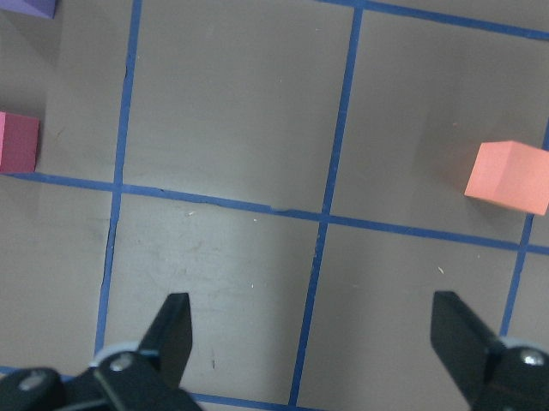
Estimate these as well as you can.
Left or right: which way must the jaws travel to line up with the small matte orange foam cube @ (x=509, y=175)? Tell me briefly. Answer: Relative to my fingers, the small matte orange foam cube @ (x=509, y=175) is on my right.
